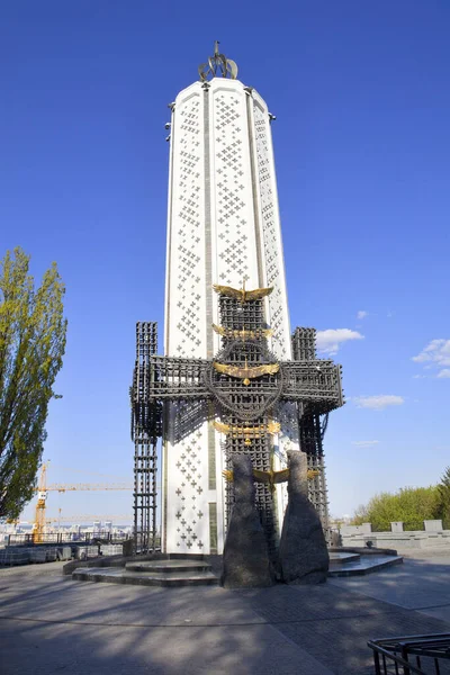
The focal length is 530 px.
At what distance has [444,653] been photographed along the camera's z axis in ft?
14.1

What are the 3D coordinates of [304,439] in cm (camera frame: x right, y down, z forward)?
(332, 426, 2206)

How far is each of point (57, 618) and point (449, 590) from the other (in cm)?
817

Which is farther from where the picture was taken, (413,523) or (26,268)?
(413,523)

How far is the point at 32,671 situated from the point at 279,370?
13708 millimetres

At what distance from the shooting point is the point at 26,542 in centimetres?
3197

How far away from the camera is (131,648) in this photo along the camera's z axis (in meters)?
7.52

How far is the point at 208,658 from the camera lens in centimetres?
697

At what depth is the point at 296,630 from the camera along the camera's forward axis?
8375 millimetres

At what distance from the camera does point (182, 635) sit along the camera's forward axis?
8.19m

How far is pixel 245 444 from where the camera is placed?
59.4 feet

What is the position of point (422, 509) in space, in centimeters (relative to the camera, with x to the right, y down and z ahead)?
(1619, 1407, 4328)

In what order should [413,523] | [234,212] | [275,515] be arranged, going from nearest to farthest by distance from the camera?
[275,515] < [234,212] < [413,523]

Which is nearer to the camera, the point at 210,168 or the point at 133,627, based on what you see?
the point at 133,627

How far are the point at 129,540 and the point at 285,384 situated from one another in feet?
28.0

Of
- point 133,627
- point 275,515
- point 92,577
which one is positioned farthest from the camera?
point 275,515

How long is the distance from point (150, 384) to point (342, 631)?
1171 centimetres

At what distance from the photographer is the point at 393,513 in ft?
143

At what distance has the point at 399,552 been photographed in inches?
891

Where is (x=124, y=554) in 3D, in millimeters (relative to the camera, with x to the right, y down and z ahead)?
(-3810, 8195, 19969)

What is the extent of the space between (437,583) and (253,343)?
32.1 ft

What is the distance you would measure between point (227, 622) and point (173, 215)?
18377mm

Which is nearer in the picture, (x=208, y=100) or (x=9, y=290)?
(x=9, y=290)
